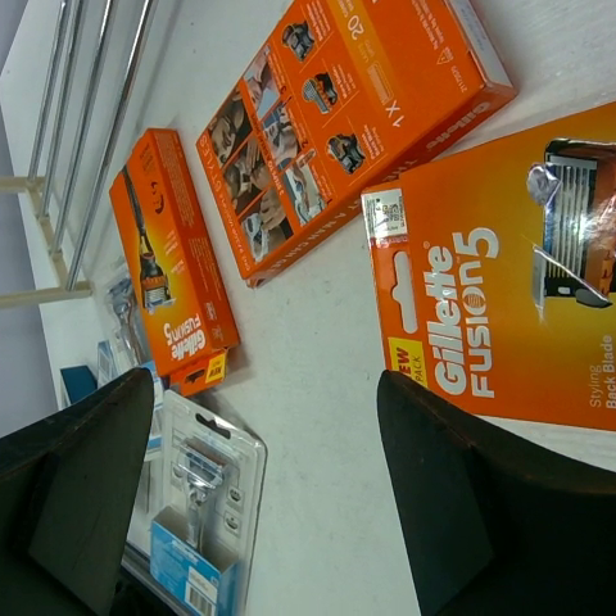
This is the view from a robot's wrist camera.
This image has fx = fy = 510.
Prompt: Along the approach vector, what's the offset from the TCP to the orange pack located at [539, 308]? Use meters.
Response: 0.028

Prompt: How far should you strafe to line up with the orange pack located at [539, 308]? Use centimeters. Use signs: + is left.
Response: -9.6

